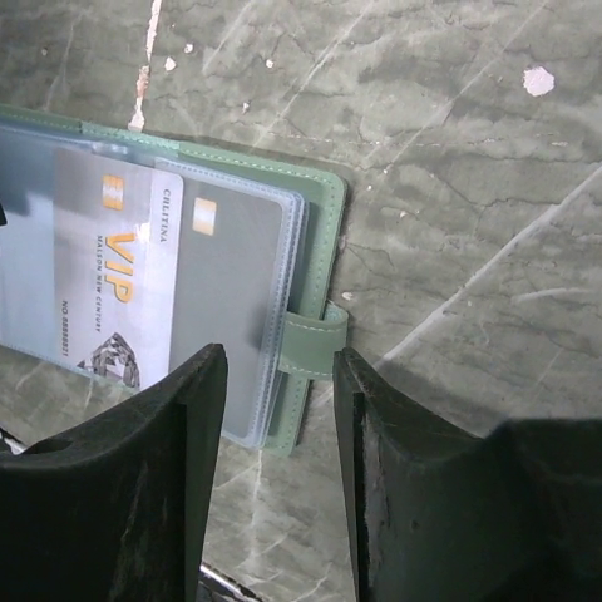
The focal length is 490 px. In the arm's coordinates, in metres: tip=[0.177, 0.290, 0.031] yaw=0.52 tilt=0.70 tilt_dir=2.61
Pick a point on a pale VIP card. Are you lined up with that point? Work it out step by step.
Pale VIP card: at (117, 207)
Spot straight below the gripper: (303, 339)
Error right in the image ≈ -0.069 m
Error up in the image ≈ 0.040 m
Image right, in the arm's axes = (cos(yaw), sin(yaw)) = (cos(0.52), sin(0.52)) = (0.868, 0.497)
Image up, in the arm's axes = (-sin(yaw), cos(yaw)) = (-0.497, 0.868)
Move = error right * image right + error up * image up = -0.069 * (0.868, 0.497) + 0.040 * (-0.497, 0.868) = (-0.080, 0.000) m
Target = tip + move = (0.177, 0.290) + (-0.080, 0.000) = (0.097, 0.290) m
Distance to move = sqrt((-0.080)^2 + 0.000^2) = 0.080 m
Lined up (within 0.02 m)? 0.080 >= 0.02, so no
